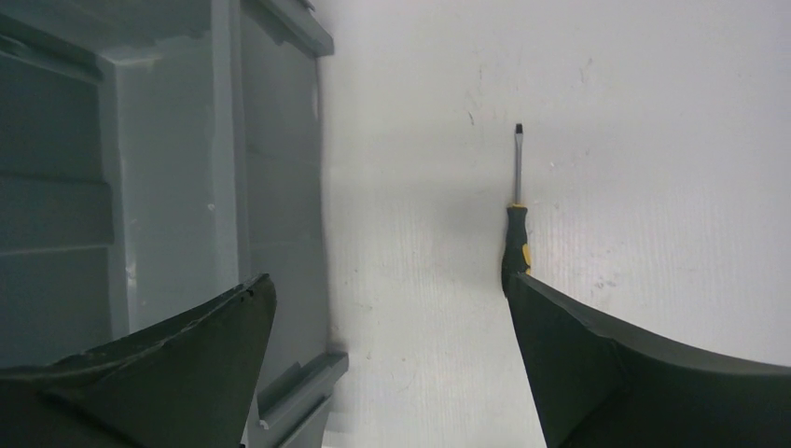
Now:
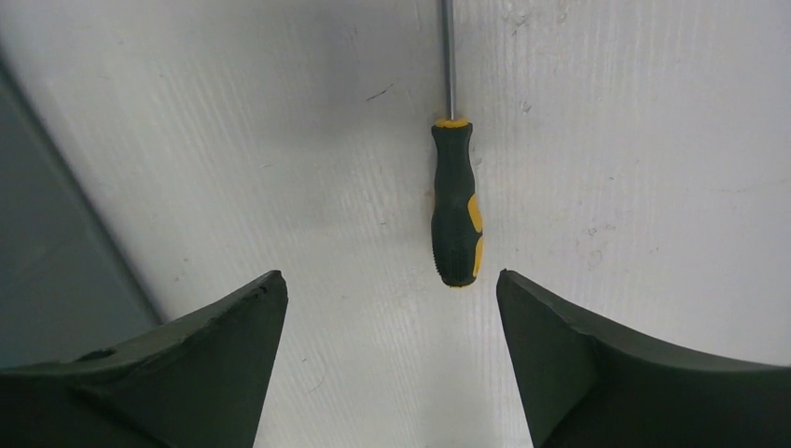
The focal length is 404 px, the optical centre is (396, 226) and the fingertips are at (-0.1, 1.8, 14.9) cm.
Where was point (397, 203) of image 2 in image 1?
[483, 258]
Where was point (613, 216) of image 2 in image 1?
[613, 276]
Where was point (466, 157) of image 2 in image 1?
[523, 223]
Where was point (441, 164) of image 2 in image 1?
[510, 225]
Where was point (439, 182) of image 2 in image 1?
[508, 235]
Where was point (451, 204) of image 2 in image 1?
[513, 245]
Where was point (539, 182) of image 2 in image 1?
[566, 248]
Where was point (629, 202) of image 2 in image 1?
[622, 268]
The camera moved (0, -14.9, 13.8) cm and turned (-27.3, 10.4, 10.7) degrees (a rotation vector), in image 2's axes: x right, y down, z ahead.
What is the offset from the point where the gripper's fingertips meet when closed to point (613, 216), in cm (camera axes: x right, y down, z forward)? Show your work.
In image 1: (613, 276)
Lens distortion: small
With the camera's turn undone = (613, 276) rotated by (27.3, -10.4, -10.7) degrees = (525, 46)
Shift in y = 46 - 216 = -170 px
Pixels from centre = 46 - 226 = -180 px
Depth = (focal length · move down - pixels from centre · move ahead) / shift = (404 · (-14.9) - (-180) · 13.8) / (-170) = (-6019.6 - (-2484)) / (-170) = -3535.6 / (-170) = 20.8 cm
Right of the camera = (x - centre x) · depth / focal length = (613 - 396) · 20.8 / 404 = 11.2 cm
Down from the camera = (y - centre y) · depth / focal length = (216 - 226) · 20.8 / 404 = -0.5 cm
Offset = (right, down, depth) - fingertips = (11.2, -0.5, 20.8) - (-0.1, 1.8, 14.9) = (11.3, -2.3, 5.9) cm
Would closing now pinch that exact spot? no
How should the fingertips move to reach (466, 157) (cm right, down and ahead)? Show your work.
In image 1: (523, 223)
Lens distortion: small
With the camera's turn undone = (523, 223) rotated by (27.3, -10.4, -10.7) degrees = (435, -1)
Shift in y = -1 - 157 = -158 px
Pixels from centre = -1 - 226 = -227 px
Depth = (focal length · move down - pixels from centre · move ahead) / shift = (404 · (-14.9) - (-227) · 13.8) / (-158) = (-6019.6 - (-3132.6)) / (-158) = -2887 / (-158) = 18.3 cm
Right of the camera = (x - centre x) · depth / focal length = (466 - 396) · 18.3 / 404 = 3.2 cm
Down from the camera = (y - centre y) · depth / focal length = (157 - 226) · 18.3 / 404 = -3.1 cm
Offset = (right, down, depth) - fingertips = (3.2, -3.1, 18.3) - (-0.1, 1.8, 14.9) = (3.3, -4.9, 3.4) cm
Would closing now pinch that exact spot? no
